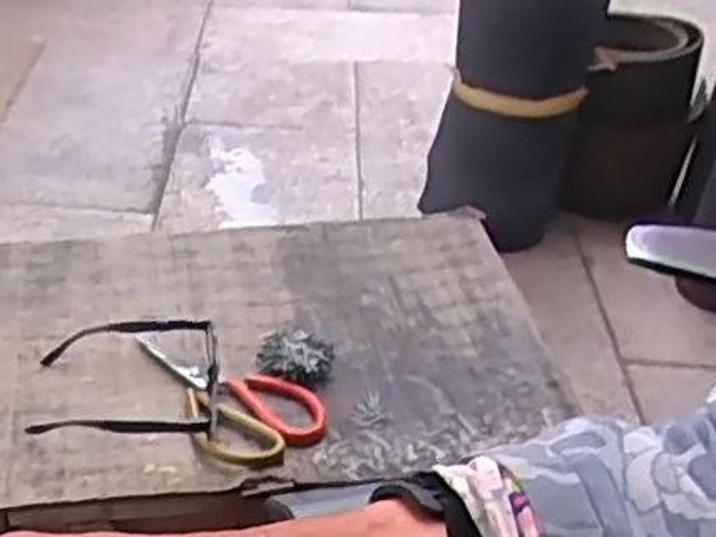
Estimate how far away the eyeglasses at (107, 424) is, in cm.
76.9
